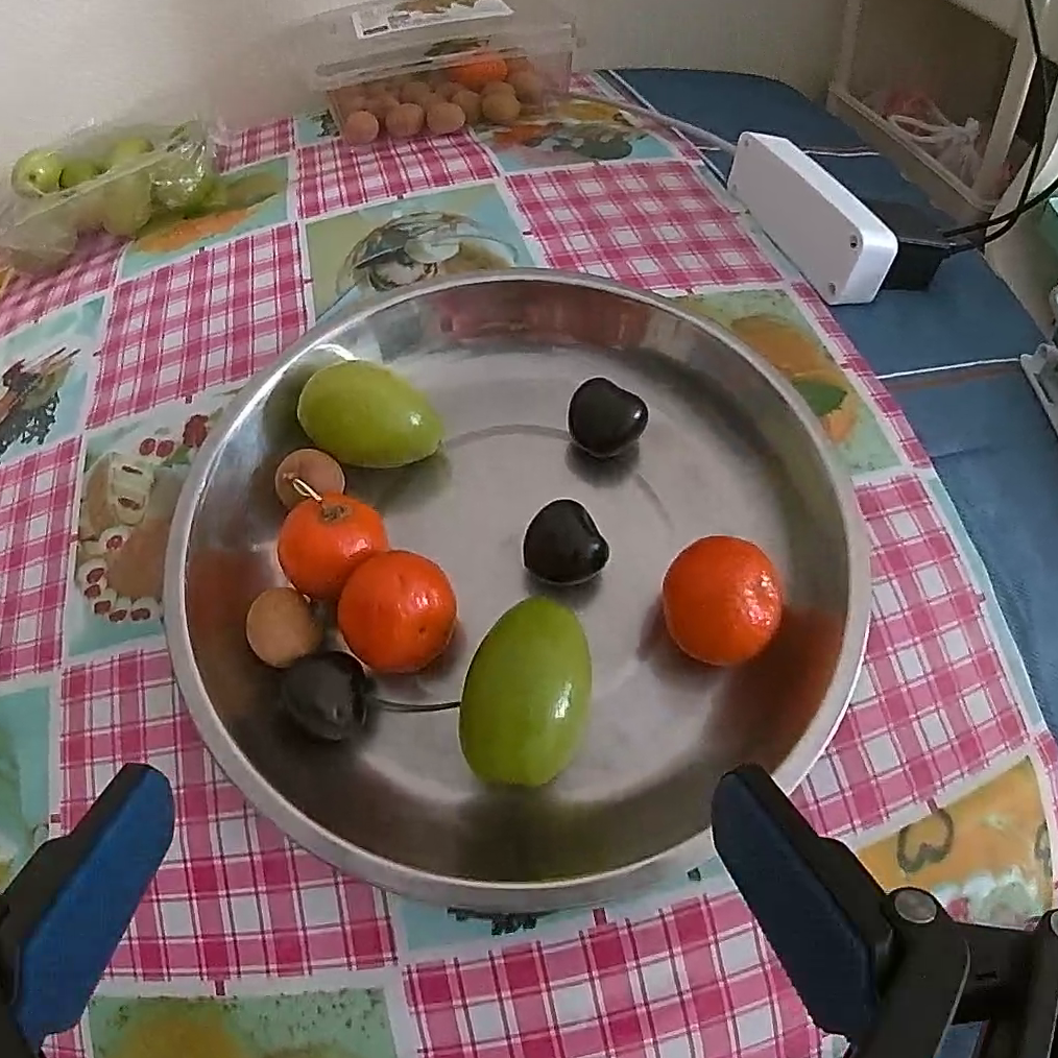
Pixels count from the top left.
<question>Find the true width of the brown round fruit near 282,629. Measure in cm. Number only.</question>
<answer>2.4</answer>
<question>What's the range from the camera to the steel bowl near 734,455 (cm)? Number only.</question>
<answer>22.8</answer>
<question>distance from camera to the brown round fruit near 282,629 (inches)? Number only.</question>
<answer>8.1</answer>
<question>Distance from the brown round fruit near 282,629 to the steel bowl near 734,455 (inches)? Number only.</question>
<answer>7.1</answer>
